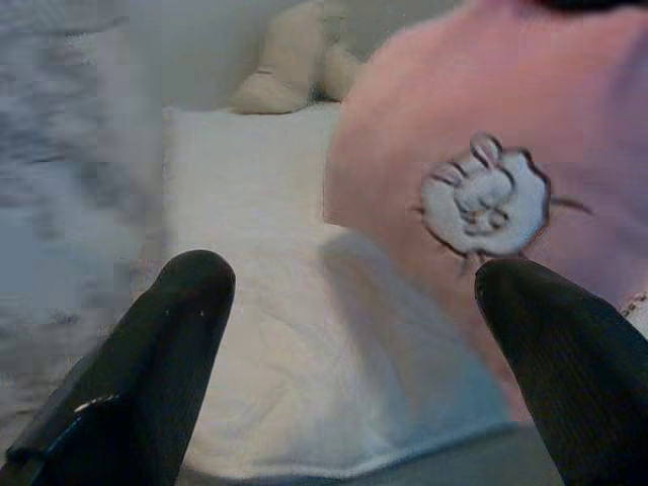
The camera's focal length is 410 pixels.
In this image, the depth of the pink pillow @ (486, 193) is roughly 0.266 m.
By my estimate, the spot at pixel (216, 309) is 0.092 m from the camera.
The spot at pixel (407, 329) lies at roughly 0.454 m from the camera.
